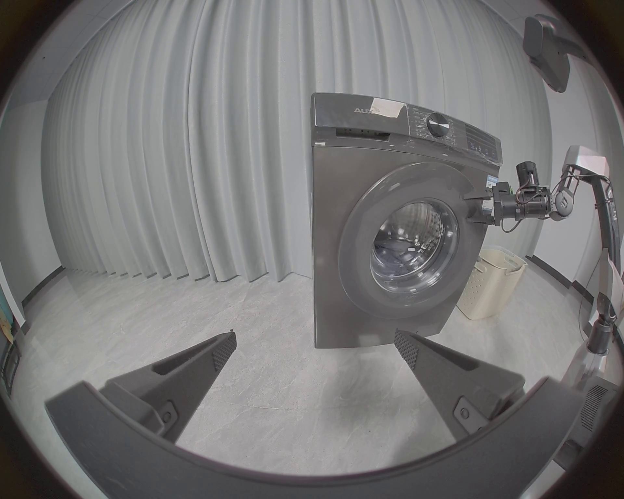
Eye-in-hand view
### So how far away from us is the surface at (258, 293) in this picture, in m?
That's 0.988 m.

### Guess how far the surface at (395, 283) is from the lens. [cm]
53.2 cm, roughly.

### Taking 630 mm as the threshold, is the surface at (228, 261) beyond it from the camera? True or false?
true

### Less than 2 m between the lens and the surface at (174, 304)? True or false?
true

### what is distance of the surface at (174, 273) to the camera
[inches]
Close to 41.6 in.

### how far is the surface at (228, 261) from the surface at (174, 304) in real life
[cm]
Looks like 45.1 cm.

